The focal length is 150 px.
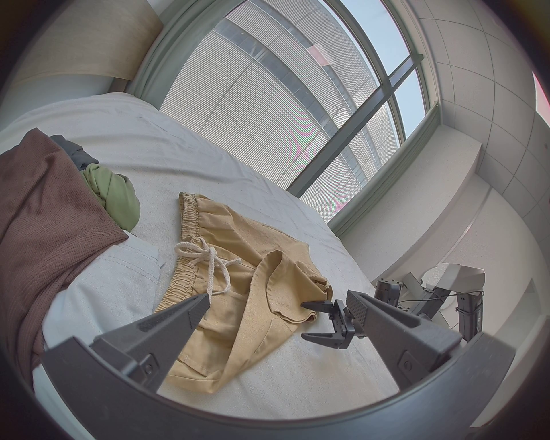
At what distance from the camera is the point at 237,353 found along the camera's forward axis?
11.5 centimetres

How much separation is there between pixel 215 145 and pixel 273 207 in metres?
0.584

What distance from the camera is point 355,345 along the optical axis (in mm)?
301

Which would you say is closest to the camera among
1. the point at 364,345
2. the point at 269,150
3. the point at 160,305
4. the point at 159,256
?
the point at 160,305

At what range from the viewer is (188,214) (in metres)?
0.247

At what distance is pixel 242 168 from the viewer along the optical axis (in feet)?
2.758

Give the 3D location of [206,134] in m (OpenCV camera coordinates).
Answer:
(-0.486, -0.613, 0.893)

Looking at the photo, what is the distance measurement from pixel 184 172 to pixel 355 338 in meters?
0.678

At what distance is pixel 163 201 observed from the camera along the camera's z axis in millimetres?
250

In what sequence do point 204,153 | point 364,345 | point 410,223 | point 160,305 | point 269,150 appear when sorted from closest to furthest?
point 160,305 → point 364,345 → point 204,153 → point 269,150 → point 410,223

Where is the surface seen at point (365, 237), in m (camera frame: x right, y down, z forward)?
(1.174, 0.206, 1.730)

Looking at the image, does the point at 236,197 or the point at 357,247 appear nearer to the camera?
the point at 236,197

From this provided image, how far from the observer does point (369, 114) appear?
103.1cm

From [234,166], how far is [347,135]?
3.542 ft

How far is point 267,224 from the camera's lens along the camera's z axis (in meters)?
0.497

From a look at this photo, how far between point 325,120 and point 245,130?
709 millimetres

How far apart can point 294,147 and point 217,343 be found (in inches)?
52.91

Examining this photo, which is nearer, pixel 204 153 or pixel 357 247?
pixel 204 153

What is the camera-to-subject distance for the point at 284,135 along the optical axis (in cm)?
111.0

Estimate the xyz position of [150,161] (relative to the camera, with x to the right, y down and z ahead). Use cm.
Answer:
(-31.1, -15.1, 28.5)

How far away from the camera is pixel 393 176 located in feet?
5.072

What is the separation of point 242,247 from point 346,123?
4.897ft
